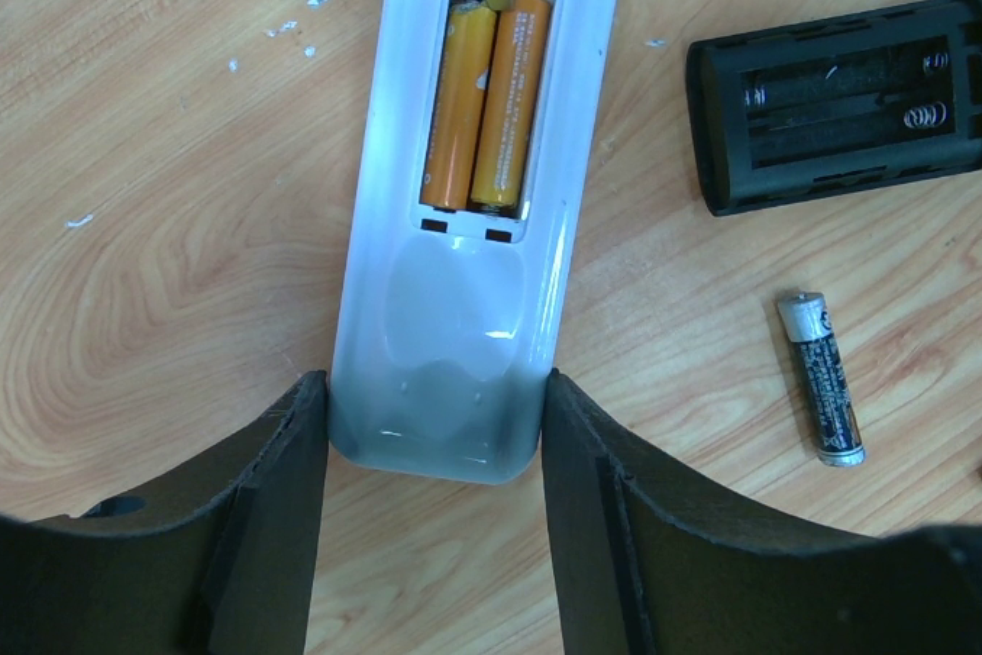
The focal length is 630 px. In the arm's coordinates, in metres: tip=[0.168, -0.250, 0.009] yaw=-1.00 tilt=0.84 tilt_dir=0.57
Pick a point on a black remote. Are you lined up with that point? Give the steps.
Black remote: at (861, 105)
Spot straight below the gripper: (436, 386)
Error right in the picture ≈ 0.097 m
Error up in the picture ≈ 0.067 m
Picture right, in the arm's axes = (cos(yaw), sin(yaw)) = (cos(-1.00), sin(-1.00)) = (0.540, -0.841)
Picture up, in the arm's axes = (-sin(yaw), cos(yaw)) = (0.841, 0.540)
Move = error right * picture right + error up * picture up = 0.097 * (0.540, -0.841) + 0.067 * (0.841, 0.540) = (0.109, -0.045) m
New position = tip + move = (0.168, -0.250) + (0.109, -0.045) = (0.277, -0.295) m
Length of the move = sqrt(0.109^2 + (-0.045)^2) = 0.118 m
Lined up (within 0.02 m)? 0.118 >= 0.02, so no
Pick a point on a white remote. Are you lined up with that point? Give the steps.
White remote: at (456, 280)
Spot straight below the gripper: (436, 386)
Error right in the picture ≈ 0.004 m
Error up in the picture ≈ 0.026 m
Picture right, in the arm's axes = (cos(yaw), sin(yaw)) = (cos(-1.00), sin(-1.00)) = (0.540, -0.841)
Picture up, in the arm's axes = (-sin(yaw), cos(yaw)) = (0.841, 0.540)
Move = error right * picture right + error up * picture up = 0.004 * (0.540, -0.841) + 0.026 * (0.841, 0.540) = (0.024, 0.011) m
New position = tip + move = (0.168, -0.250) + (0.024, 0.011) = (0.192, -0.239) m
Length of the move = sqrt(0.024^2 + 0.011^2) = 0.026 m
Lined up (within 0.02 m)? 0.026 >= 0.02, so no
